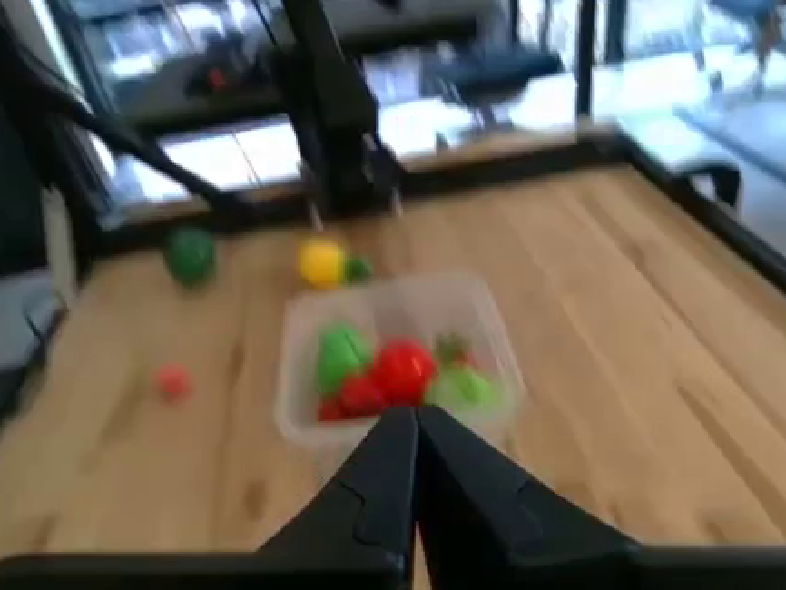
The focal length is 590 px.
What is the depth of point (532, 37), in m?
2.831
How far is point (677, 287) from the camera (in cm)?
54.4
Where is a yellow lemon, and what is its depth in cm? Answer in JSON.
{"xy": [322, 255], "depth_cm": 62.4}
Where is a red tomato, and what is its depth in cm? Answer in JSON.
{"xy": [402, 371], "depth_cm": 45.0}
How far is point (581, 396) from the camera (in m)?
0.457
